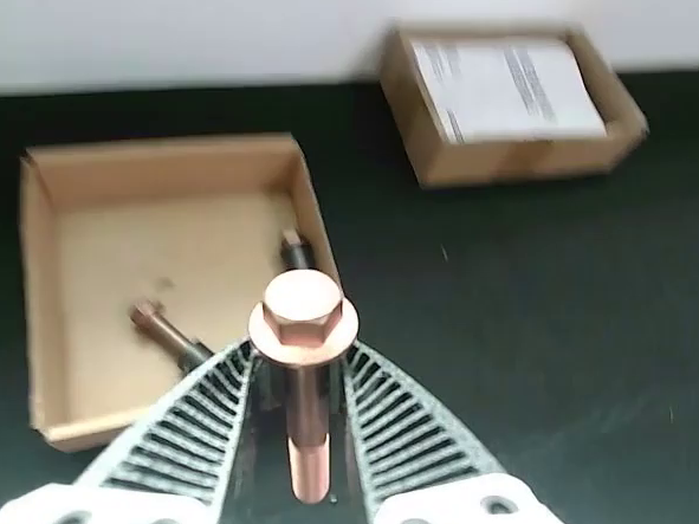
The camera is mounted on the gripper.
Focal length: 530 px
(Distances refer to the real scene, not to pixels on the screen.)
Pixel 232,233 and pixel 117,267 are 7.6 cm apart.
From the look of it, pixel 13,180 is 36.6 cm from the camera.
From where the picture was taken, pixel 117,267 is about 34.4 cm away.
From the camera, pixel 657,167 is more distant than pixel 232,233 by 11.4 cm.
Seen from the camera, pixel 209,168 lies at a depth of 36.2 cm.
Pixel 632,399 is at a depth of 35.7 cm.
